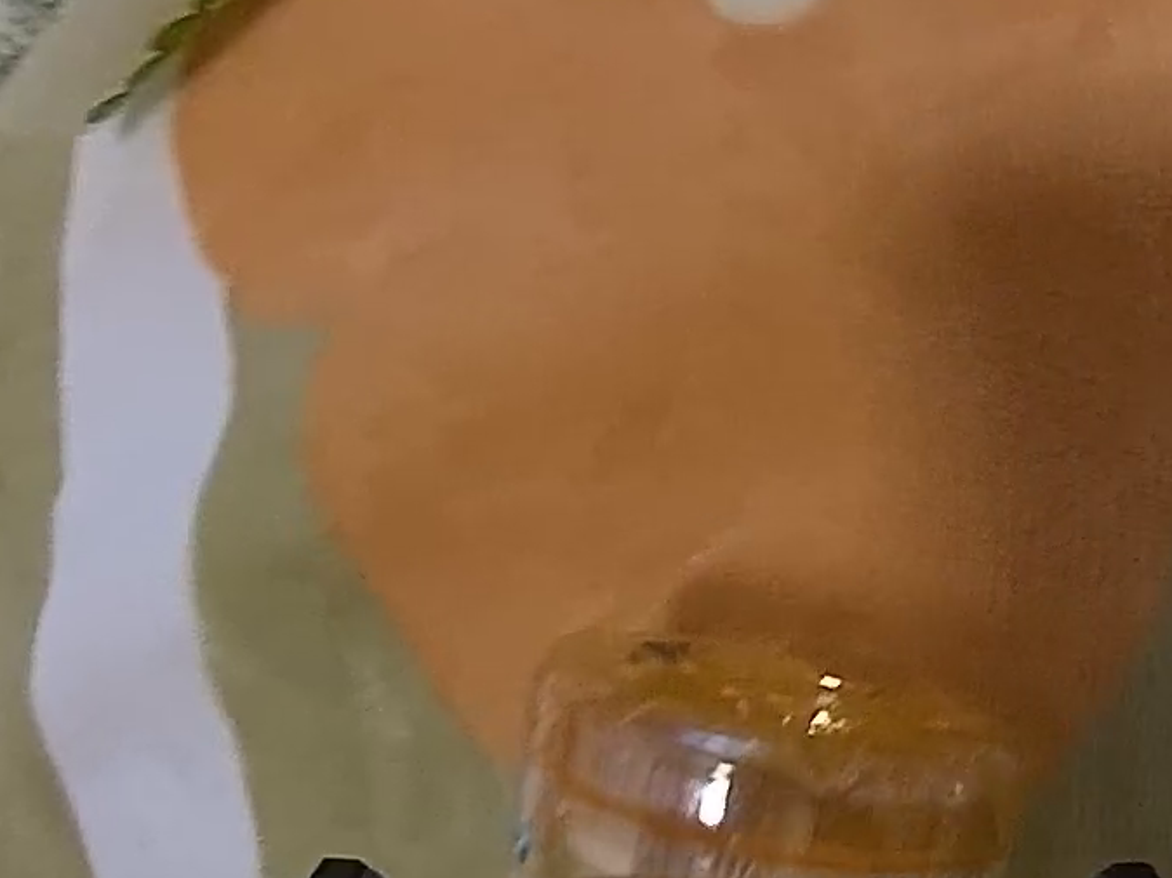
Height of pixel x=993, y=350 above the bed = 0.0 cm
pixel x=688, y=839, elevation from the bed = 4.2 cm
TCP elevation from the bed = 1.7 cm
